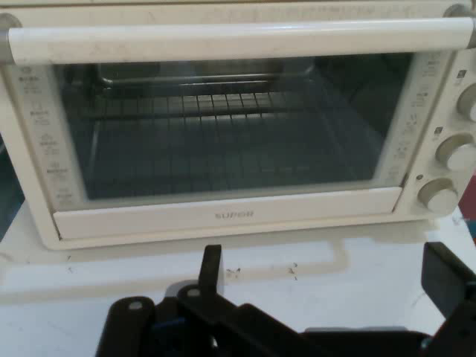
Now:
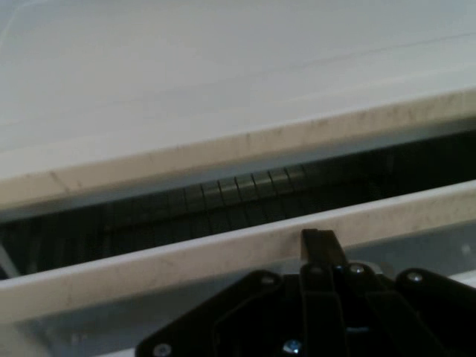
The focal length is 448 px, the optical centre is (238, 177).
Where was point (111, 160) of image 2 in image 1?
out of view
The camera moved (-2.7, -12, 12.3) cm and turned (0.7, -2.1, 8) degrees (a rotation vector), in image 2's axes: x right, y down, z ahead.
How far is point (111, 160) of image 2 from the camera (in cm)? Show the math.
In image 1: out of view, so can't triangulate
Estimated depth ≈ 21.7 cm
